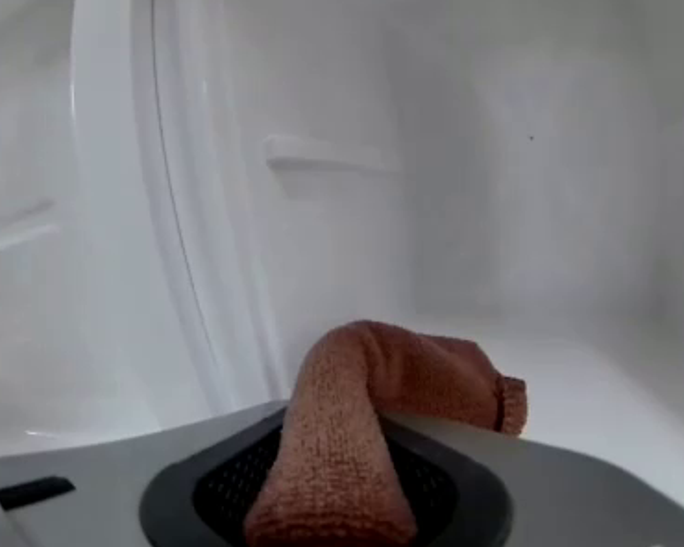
(1) Estimate the camera's range to the surface at (442,67). [mm] A rough figure will do.
Solution: Approximately 167 mm.
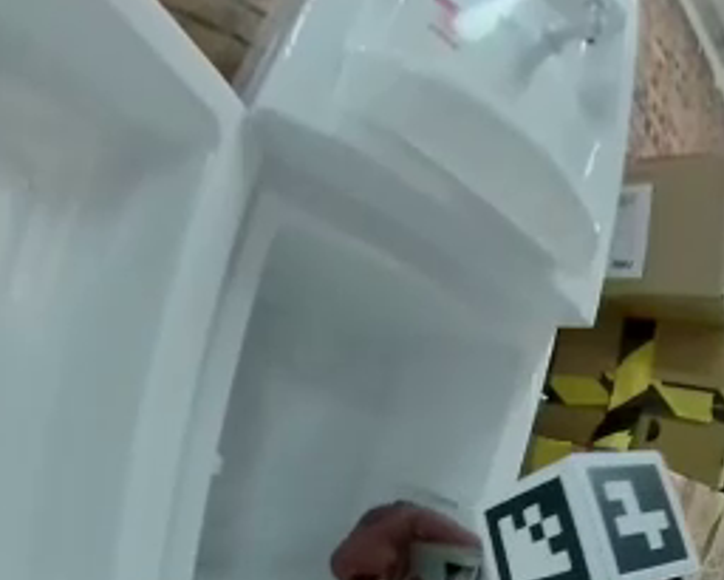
(2) Estimate the camera's range to the cloth at (388,550). [mm] A rough figure will do.
Solution: Approximately 263 mm.
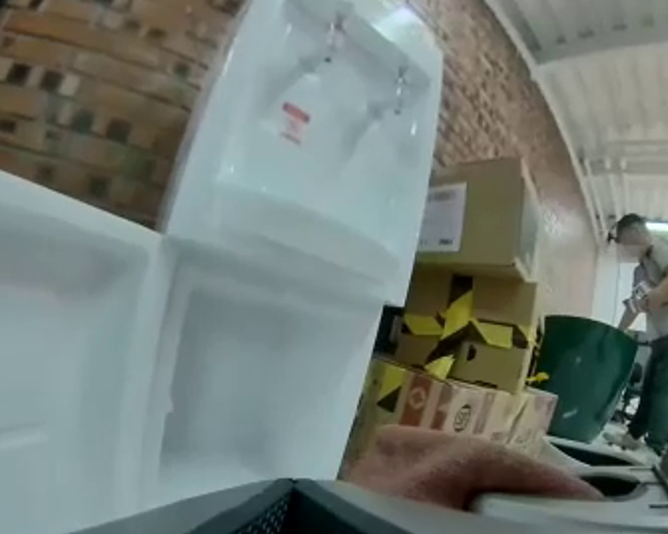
(3) Estimate the camera's range to the cloth at (453,467). [mm] A rough figure will do.
Solution: Approximately 121 mm.
